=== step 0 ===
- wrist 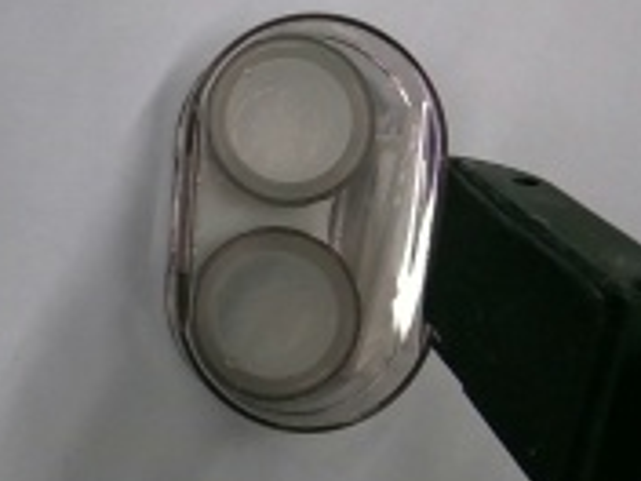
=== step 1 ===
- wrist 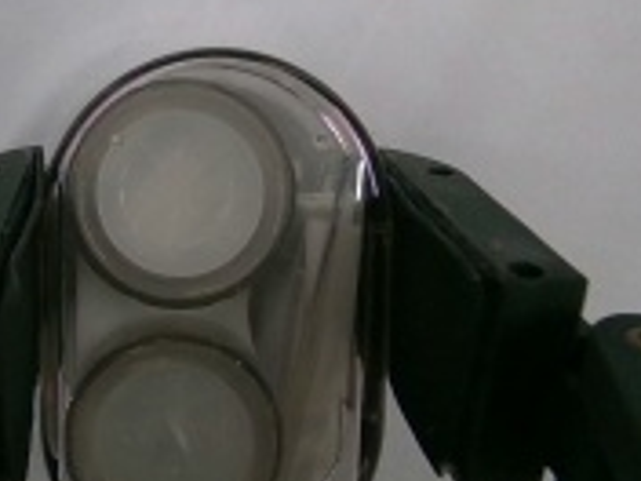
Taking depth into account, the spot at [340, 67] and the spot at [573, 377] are 0.055 m apart.
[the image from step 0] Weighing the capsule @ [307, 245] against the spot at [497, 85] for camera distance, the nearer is the capsule @ [307, 245].
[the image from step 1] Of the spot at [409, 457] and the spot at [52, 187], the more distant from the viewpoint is the spot at [409, 457].
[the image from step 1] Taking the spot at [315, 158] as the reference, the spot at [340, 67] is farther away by 0.024 m.
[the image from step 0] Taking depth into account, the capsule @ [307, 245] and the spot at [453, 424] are 0.047 m apart.
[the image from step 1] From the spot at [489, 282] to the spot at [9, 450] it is 0.048 m.
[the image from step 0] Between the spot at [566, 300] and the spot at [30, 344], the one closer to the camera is the spot at [566, 300].
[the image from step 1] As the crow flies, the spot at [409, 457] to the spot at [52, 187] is 0.067 m.
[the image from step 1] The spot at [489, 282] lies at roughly 0.076 m from the camera.
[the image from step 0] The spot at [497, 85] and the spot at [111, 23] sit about 0.070 m from each other.
